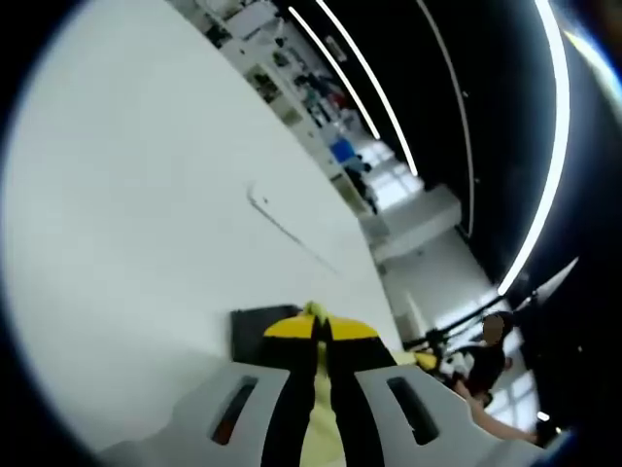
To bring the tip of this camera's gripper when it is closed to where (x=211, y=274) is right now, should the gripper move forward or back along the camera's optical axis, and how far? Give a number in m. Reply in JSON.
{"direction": "forward", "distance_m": 0.039}

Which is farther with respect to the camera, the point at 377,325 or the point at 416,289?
the point at 416,289

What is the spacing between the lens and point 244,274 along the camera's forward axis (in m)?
0.203

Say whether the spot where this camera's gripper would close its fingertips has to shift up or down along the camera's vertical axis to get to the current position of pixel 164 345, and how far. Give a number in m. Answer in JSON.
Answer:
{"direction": "down", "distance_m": 0.027}

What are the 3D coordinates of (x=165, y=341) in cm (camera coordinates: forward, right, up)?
(9.2, -10.2, -7.5)

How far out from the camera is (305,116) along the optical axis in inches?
83.91

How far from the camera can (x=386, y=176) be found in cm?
545.3

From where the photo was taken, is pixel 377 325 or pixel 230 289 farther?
pixel 377 325

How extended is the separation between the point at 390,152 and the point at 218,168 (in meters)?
6.261

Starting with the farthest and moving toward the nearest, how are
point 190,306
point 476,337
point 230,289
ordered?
point 476,337
point 230,289
point 190,306

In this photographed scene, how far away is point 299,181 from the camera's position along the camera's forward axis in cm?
54.2

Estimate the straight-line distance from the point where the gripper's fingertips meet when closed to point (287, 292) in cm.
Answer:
14.0

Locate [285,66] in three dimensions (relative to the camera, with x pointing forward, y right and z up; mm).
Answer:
(4337, -950, 4435)

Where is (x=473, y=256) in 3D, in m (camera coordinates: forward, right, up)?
(3.797, 3.577, -0.648)

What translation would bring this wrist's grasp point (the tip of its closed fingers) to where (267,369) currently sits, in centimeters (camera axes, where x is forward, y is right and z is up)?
(-6.5, -1.6, 0.1)

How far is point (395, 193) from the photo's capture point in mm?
5071

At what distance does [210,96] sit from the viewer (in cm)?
31.1

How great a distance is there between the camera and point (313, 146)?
2.119m

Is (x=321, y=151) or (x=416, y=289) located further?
(x=416, y=289)

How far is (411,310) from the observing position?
1.922 m

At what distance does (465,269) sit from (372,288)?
4447 mm

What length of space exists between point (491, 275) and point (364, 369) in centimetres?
512.9

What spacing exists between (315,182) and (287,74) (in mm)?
5626

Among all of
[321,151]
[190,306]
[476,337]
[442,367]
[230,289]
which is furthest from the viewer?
[321,151]

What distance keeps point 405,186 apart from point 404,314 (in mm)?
3932

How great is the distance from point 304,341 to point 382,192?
5.534 metres

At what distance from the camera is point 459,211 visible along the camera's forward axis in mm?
3860
